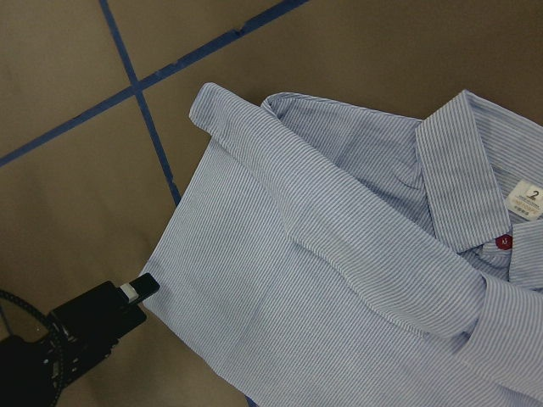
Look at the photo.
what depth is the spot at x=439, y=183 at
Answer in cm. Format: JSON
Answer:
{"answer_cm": 28}
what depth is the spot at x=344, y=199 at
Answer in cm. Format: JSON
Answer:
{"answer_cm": 29}
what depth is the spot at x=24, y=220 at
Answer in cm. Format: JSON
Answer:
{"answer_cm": 51}
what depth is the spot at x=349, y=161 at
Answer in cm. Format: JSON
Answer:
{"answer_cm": 32}
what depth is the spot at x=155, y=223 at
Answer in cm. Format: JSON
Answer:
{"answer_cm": 42}
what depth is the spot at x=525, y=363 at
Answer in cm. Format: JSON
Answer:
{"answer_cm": 26}
